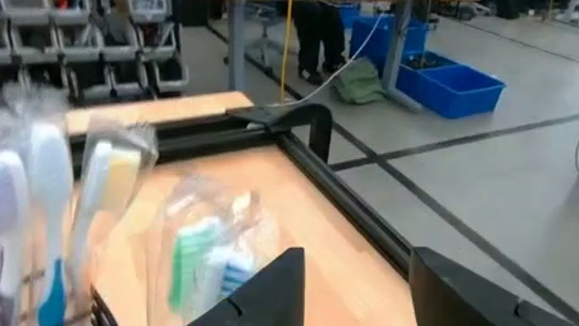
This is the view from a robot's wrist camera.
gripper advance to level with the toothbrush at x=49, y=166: 38 mm
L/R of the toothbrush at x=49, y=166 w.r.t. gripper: Left
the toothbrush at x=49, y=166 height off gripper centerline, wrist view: Up by 15 mm
